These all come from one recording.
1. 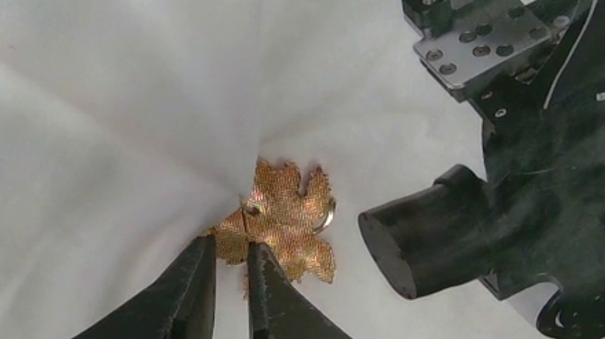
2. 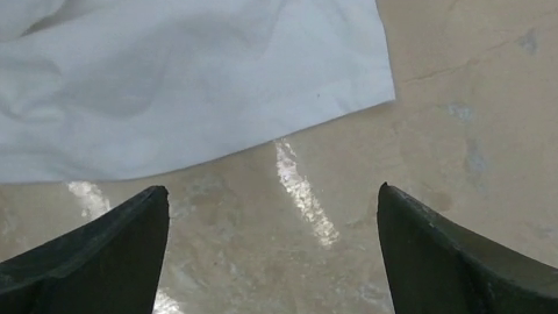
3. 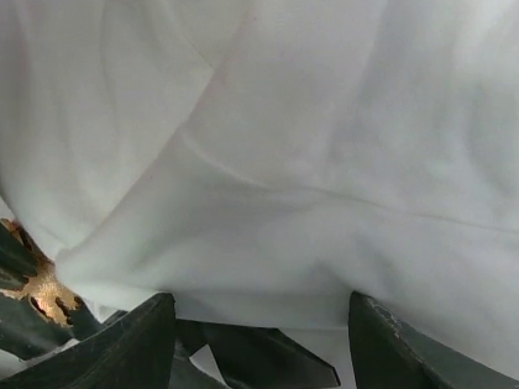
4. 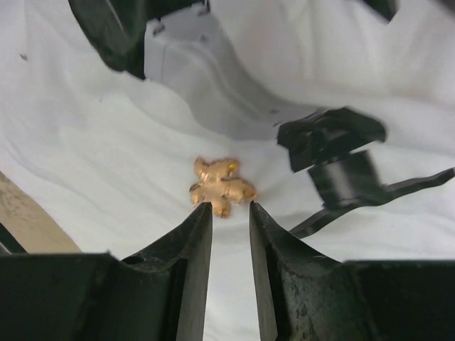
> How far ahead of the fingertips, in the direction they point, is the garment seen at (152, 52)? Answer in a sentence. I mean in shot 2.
The forward distance from the fingertips along the tool axis to the garment seen at (152, 52) is 12.5 cm.
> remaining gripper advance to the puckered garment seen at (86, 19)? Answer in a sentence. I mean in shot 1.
Only counting the approach direction, the puckered garment seen at (86, 19) is forward of the fingertip plane by 2.6 cm.
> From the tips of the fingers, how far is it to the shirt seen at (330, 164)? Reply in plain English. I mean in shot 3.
Straight-line range from the fingertips to the shirt seen at (330, 164): 5.0 cm.
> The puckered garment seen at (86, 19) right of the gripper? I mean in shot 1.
No
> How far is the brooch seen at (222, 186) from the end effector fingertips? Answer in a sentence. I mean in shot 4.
From the end effector fingertips to the brooch seen at (222, 186) it is 4.0 cm.
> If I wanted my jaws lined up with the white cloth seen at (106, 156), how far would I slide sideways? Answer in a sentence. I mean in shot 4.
The left/right gap between the gripper fingers and the white cloth seen at (106, 156) measures 8.3 cm left.
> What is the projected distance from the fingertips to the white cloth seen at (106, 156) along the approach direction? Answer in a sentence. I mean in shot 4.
Ignoring sideways offset, the white cloth seen at (106, 156) is ahead of the fingertips along the gripper's pointing direction by 4.6 cm.
